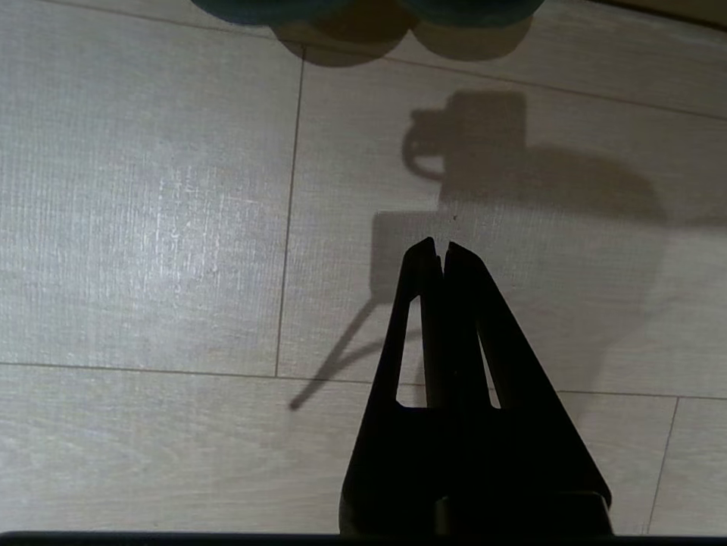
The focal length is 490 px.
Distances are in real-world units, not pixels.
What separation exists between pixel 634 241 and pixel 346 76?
0.654 feet

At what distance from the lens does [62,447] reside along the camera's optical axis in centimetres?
29.1

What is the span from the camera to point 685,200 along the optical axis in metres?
0.288

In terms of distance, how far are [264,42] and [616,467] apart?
0.344 m

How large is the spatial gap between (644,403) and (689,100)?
195mm

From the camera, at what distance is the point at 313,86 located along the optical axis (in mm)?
264

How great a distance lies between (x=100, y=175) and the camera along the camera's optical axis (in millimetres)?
266

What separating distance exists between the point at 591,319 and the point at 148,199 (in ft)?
0.886

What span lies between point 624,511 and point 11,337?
398 millimetres

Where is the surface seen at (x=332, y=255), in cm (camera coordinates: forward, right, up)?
(28.1, -1.8, 1.0)

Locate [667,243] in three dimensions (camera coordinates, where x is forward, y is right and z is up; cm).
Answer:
(29.2, 19.2, 1.9)

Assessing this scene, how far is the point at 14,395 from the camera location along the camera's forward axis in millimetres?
284

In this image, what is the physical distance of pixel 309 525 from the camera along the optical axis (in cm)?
31.4

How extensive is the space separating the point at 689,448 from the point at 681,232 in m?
0.154

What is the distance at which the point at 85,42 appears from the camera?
0.253 meters

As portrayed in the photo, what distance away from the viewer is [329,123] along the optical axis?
0.879ft

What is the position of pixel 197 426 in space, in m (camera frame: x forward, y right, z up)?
(0.294, -0.097, -0.090)

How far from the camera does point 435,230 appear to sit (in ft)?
0.926
